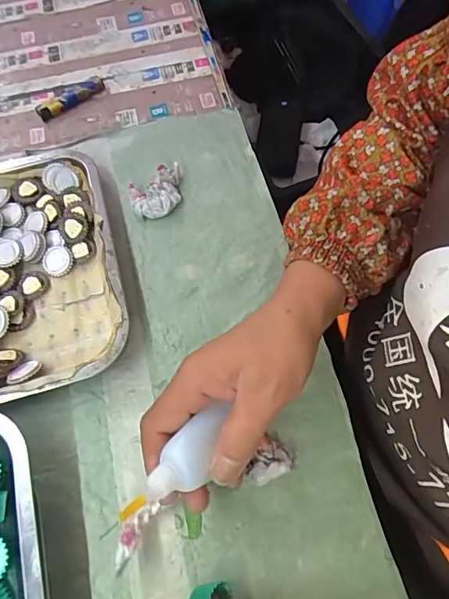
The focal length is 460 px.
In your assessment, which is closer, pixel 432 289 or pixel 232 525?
pixel 432 289

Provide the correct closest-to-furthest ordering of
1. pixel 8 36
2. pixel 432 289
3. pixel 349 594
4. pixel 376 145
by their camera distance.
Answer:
1. pixel 432 289
2. pixel 349 594
3. pixel 376 145
4. pixel 8 36

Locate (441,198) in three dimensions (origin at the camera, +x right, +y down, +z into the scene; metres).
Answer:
(0.122, -0.057, 0.257)

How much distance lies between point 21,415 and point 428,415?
30.0 cm

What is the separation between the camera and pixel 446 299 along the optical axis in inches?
9.84

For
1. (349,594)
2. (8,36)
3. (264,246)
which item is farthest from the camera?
(8,36)

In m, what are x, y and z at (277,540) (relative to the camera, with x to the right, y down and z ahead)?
(0.037, 0.170, 0.322)

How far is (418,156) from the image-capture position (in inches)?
13.28

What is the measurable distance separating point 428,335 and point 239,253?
0.199m

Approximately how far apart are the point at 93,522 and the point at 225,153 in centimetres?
35.8

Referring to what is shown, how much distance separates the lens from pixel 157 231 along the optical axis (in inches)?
17.29

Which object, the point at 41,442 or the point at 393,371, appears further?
the point at 41,442

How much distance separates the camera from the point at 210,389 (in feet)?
0.926

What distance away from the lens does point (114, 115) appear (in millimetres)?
511

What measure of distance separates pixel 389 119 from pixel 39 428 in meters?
0.363

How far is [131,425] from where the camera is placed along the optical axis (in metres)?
0.361

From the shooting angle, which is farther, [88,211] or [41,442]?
[88,211]

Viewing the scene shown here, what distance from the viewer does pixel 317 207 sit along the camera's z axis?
32.5 cm

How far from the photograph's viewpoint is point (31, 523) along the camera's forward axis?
0.299m

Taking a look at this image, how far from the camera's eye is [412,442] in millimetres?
289

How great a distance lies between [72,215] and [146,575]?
0.981 feet

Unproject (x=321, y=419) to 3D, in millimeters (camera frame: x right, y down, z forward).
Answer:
(76, 94, 357)

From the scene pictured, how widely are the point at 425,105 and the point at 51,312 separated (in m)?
0.343
